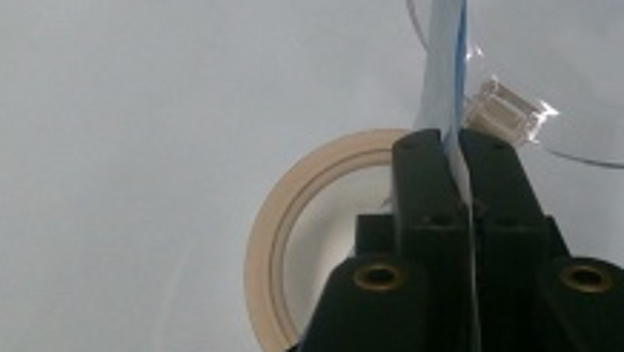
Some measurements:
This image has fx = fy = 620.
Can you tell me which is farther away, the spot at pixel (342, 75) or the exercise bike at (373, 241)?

Not visible.

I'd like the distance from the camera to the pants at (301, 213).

No pants visible.

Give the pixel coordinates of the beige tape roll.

(281, 241)

